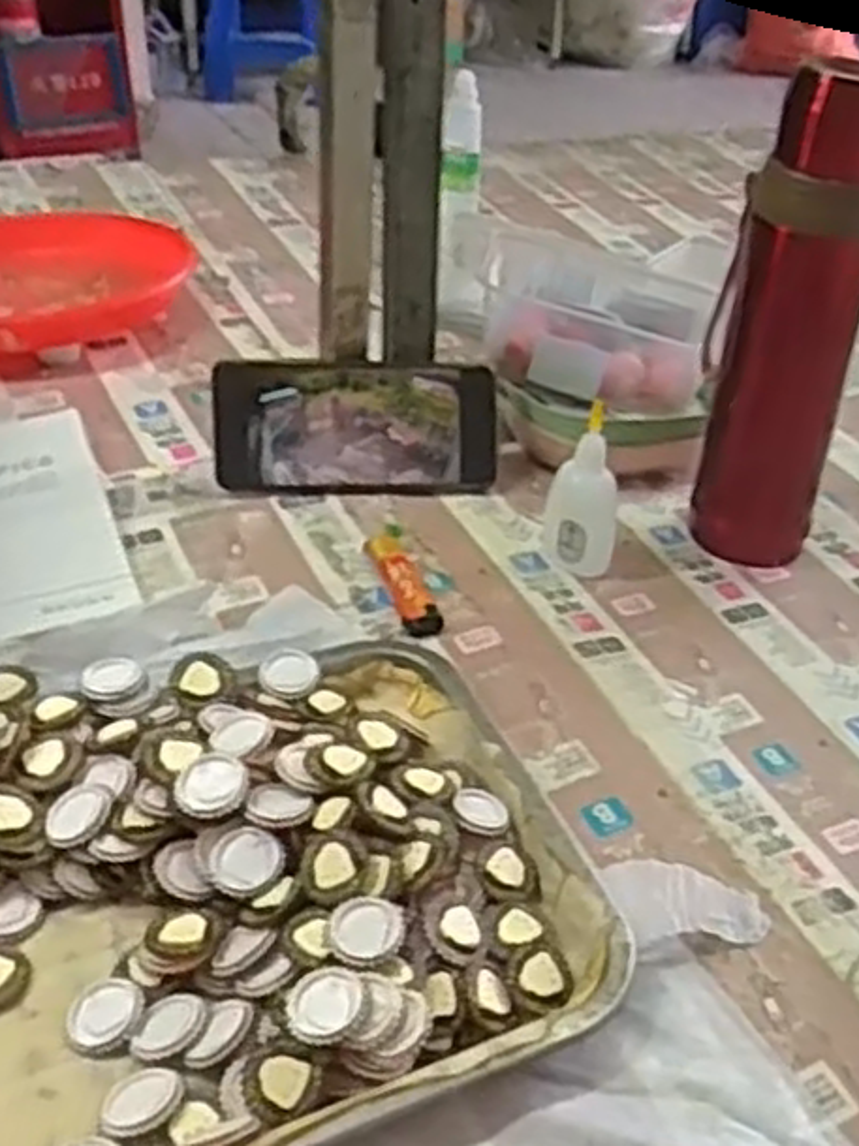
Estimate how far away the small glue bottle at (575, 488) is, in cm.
70.3
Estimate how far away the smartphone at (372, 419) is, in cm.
75.7
